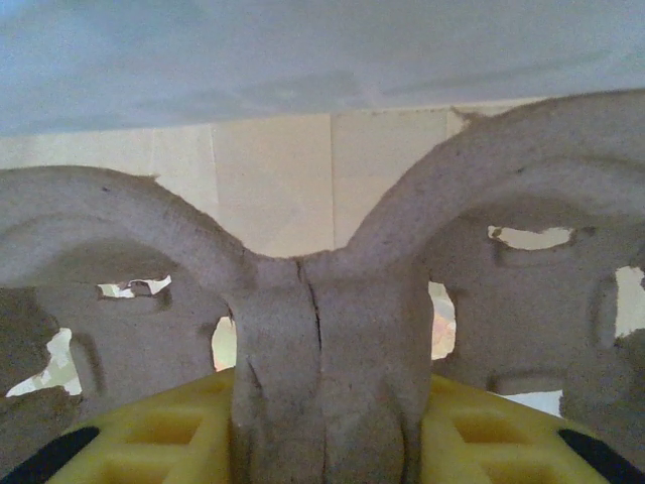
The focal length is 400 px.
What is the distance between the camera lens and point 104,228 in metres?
0.066

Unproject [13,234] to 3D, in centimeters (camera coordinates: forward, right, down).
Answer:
(6.6, -5.3, -0.1)

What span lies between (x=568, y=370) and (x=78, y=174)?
0.365ft

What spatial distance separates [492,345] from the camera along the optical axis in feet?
0.308

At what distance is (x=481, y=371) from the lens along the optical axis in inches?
3.76

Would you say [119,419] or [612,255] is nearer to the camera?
[119,419]

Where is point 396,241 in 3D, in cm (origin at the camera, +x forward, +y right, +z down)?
(6.1, 1.1, 0.0)

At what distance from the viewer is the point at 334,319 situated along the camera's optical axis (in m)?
0.064

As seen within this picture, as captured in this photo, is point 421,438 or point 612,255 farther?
point 612,255

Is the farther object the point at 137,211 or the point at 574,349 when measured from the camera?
the point at 574,349

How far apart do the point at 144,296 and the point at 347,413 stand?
61mm

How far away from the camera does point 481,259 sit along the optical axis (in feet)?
0.299

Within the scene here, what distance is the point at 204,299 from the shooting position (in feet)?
0.322

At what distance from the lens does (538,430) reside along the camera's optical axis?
63 millimetres

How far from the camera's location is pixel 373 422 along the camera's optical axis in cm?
6.3

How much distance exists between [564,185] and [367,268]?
0.132 feet

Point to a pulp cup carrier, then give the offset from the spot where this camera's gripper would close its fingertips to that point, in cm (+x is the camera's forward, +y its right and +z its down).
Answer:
(323, 333), offset (-3.0, -0.1, -2.0)

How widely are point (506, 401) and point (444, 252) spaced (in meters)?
0.034
